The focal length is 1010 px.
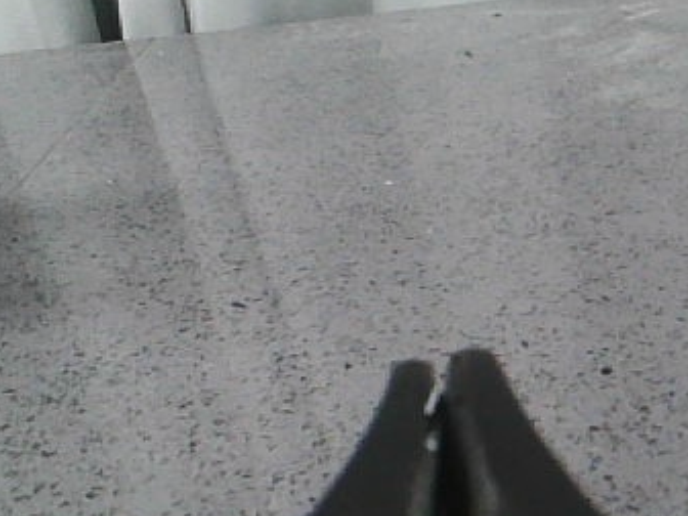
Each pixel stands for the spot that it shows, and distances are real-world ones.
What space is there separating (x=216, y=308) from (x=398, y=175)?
111 mm

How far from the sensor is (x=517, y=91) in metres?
0.490

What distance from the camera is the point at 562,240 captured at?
0.349m

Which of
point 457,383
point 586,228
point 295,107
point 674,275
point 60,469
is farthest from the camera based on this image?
point 295,107

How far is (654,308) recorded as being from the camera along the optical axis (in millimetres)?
303

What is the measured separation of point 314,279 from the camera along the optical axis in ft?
1.158

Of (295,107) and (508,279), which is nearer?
(508,279)

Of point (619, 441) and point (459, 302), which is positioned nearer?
point (619, 441)

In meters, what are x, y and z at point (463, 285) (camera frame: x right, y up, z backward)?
(0.039, -0.009, -0.332)

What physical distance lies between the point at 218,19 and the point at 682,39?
0.309 m

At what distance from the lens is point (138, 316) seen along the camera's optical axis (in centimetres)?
35.0

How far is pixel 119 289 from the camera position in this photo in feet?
1.214

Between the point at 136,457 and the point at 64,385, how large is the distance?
0.160ft

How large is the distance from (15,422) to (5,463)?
1.9cm

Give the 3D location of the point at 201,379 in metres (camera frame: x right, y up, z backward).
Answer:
(-0.042, -0.036, -0.310)

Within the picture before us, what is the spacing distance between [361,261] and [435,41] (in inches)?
10.36

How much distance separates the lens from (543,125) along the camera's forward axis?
445 millimetres

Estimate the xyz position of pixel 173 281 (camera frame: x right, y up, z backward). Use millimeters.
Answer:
(-60, -8, -368)

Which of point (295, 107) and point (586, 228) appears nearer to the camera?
point (586, 228)

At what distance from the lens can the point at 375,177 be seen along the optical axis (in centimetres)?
42.3

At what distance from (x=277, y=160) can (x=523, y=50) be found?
6.77 inches

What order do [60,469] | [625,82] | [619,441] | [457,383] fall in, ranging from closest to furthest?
1. [457,383]
2. [619,441]
3. [60,469]
4. [625,82]

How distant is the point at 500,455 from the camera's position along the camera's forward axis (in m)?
0.090
